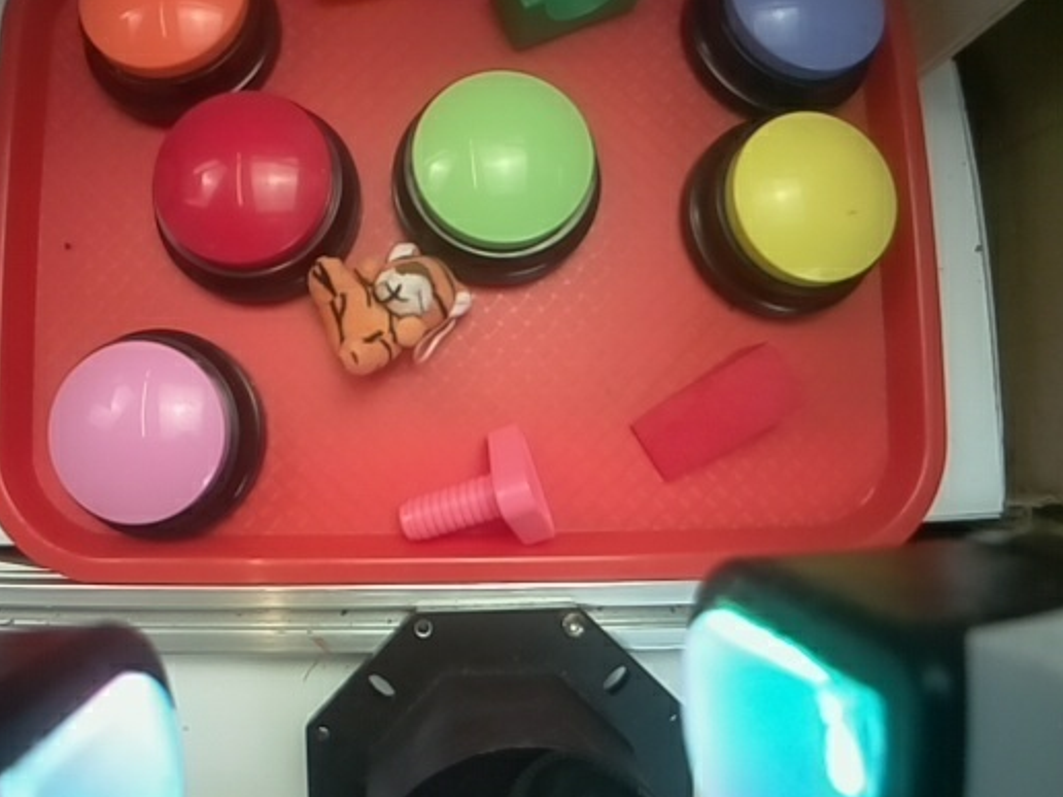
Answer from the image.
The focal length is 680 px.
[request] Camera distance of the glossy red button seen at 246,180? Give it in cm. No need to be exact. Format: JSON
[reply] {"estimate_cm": 25}
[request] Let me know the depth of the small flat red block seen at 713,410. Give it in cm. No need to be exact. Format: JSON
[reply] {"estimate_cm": 28}
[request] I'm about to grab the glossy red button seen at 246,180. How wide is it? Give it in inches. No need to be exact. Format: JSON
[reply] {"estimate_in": 3}
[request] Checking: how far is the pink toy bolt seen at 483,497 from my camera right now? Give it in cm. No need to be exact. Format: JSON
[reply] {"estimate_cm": 26}
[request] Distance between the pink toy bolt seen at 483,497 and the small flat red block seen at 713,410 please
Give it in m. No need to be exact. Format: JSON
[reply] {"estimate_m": 0.10}
